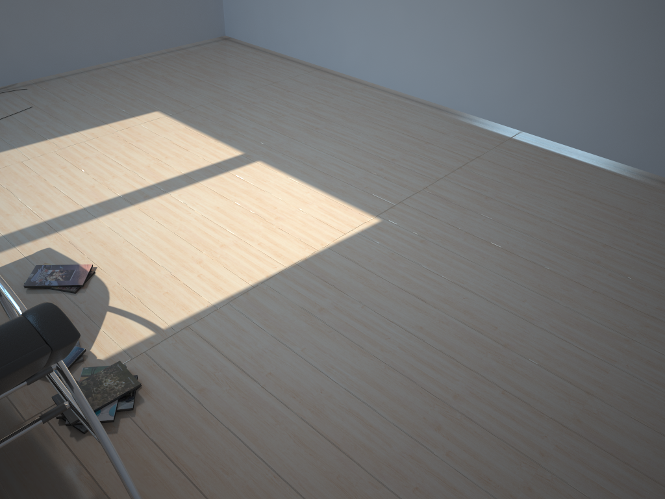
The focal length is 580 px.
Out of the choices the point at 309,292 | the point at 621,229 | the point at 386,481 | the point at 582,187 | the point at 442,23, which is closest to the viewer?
the point at 386,481

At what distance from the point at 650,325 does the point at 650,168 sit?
182 cm

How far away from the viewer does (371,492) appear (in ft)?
7.14

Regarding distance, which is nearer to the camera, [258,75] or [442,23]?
[442,23]

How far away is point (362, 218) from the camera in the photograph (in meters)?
3.77

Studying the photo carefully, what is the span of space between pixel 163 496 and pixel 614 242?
2.97 meters

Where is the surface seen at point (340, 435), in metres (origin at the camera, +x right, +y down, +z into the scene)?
(0.03, 0.77, 2.38)

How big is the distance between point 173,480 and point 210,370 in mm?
564

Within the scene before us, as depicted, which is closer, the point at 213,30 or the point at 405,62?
the point at 405,62

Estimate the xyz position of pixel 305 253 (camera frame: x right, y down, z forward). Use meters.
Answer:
(-0.16, 0.02, 3.44)

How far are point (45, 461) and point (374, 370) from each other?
55.7 inches

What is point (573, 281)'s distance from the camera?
10.7 ft

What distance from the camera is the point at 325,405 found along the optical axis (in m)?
2.51

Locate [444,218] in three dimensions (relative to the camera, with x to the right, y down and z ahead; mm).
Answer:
(739, -203, 3798)

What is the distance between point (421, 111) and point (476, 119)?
20.1 inches

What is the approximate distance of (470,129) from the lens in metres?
5.01

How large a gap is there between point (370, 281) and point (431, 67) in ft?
9.29

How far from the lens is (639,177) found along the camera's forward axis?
434 cm

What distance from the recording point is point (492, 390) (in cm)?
260

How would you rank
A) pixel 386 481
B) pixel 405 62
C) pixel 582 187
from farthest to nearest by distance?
pixel 405 62 → pixel 582 187 → pixel 386 481

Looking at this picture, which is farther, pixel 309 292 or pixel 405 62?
pixel 405 62

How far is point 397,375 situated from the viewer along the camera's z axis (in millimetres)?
2660

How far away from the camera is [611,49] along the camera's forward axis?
416cm
